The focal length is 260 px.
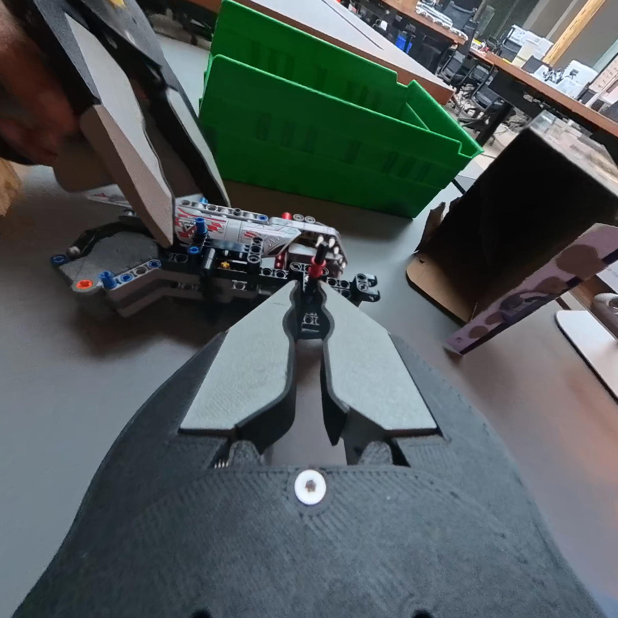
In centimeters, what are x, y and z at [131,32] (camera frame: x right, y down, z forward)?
(-10.2, -15.8, 14.9)

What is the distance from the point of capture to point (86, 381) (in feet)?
0.463

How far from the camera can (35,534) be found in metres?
0.106

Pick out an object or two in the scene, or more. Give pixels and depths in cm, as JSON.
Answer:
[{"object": "grey table", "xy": [83, 368], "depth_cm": 14.4}]

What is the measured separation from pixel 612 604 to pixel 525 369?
16.0cm

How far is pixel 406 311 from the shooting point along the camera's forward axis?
9.99 inches

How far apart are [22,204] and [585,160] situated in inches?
16.70

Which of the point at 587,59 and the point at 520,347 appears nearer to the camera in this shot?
the point at 520,347

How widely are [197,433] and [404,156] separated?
0.315 meters

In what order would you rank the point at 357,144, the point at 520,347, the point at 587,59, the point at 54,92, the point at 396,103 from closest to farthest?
the point at 54,92
the point at 357,144
the point at 520,347
the point at 396,103
the point at 587,59

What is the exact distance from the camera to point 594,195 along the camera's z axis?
0.628 ft

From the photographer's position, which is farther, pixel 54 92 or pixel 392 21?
pixel 392 21

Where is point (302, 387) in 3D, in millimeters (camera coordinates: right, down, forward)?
(-5, 54, 177)

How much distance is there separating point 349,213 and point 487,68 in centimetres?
589.4

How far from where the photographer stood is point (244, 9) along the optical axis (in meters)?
0.300

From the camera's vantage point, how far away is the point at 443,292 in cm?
28.5

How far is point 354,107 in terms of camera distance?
8.89 inches

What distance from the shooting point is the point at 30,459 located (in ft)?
0.387
